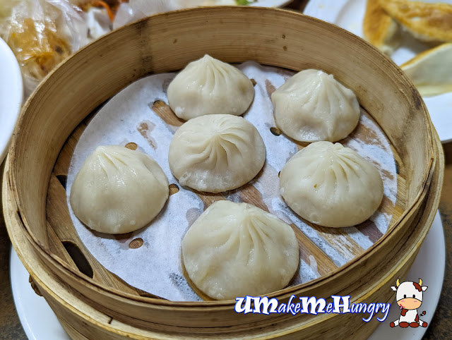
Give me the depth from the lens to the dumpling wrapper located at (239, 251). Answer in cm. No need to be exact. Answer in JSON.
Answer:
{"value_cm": 31}
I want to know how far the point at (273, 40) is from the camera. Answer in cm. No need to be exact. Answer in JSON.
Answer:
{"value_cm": 40}
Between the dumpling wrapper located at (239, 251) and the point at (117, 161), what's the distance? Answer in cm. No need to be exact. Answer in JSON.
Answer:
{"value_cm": 8}
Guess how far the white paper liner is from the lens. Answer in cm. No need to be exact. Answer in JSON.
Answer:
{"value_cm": 35}
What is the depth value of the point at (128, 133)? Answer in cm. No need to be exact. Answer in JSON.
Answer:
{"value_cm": 38}
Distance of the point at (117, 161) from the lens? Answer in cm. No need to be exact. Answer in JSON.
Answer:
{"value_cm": 34}
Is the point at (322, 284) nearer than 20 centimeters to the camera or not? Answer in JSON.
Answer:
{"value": false}
